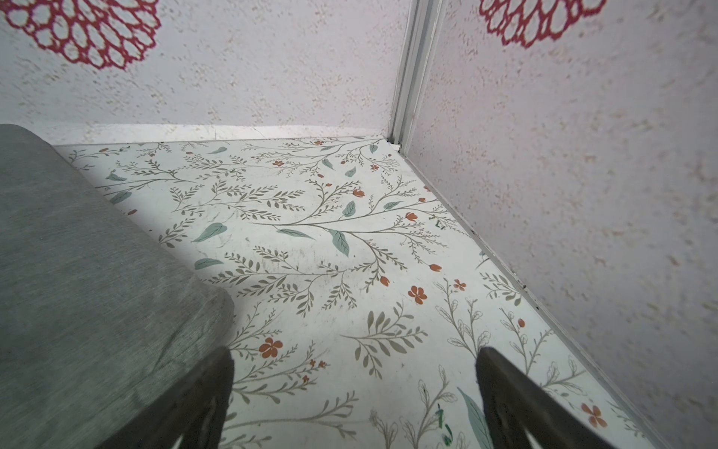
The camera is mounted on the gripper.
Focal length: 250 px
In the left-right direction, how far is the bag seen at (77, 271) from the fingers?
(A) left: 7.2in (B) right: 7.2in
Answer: A
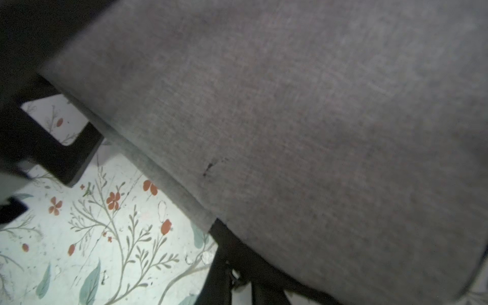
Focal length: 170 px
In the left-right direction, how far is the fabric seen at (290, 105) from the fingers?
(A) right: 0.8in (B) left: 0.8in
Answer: A
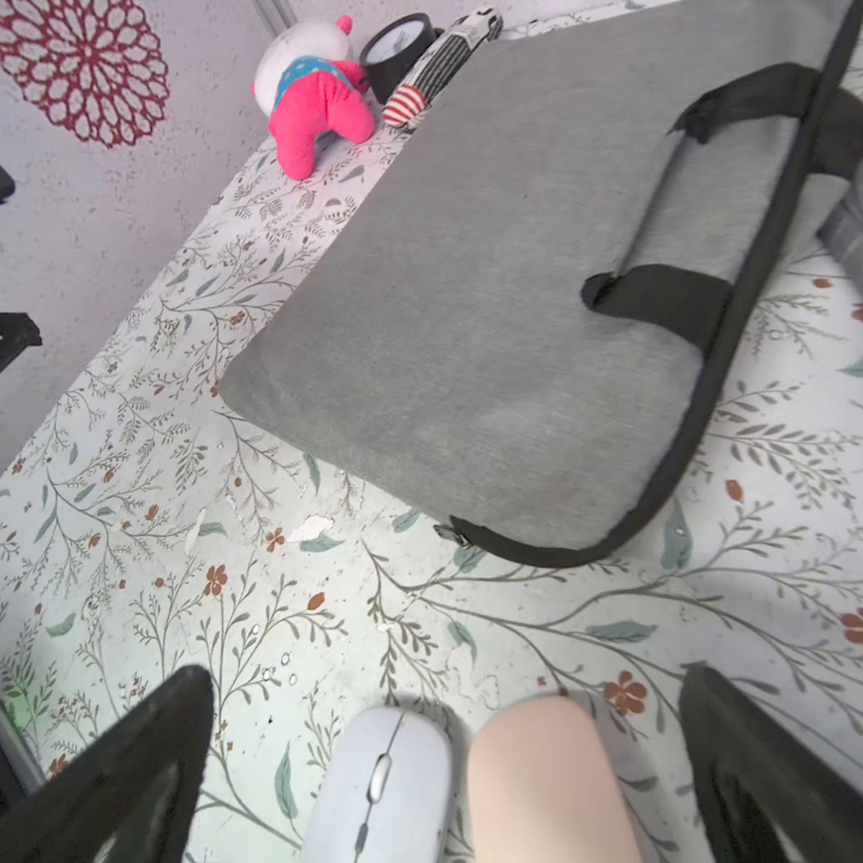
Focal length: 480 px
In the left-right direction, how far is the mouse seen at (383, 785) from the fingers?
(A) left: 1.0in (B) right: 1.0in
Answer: A
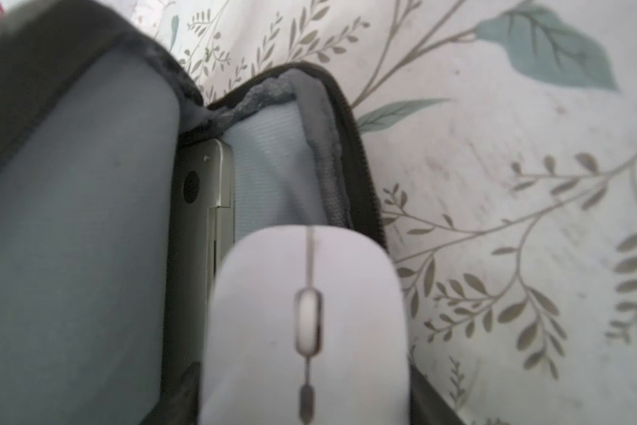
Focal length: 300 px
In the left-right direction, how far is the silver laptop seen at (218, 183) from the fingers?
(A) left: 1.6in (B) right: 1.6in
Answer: A
